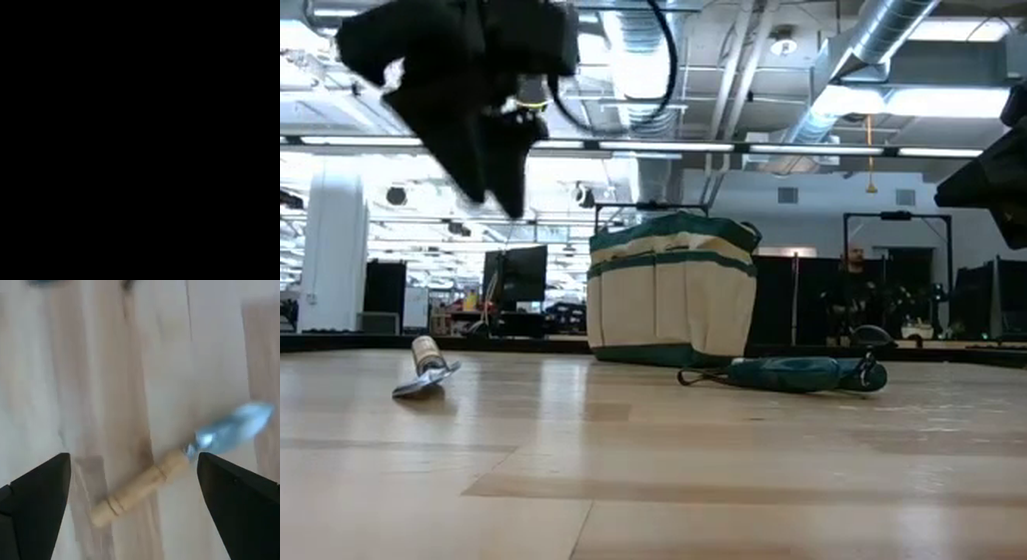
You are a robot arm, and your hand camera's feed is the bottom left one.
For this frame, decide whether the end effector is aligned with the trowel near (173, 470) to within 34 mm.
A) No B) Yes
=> A
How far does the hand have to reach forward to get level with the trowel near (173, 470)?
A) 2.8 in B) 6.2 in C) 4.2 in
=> C
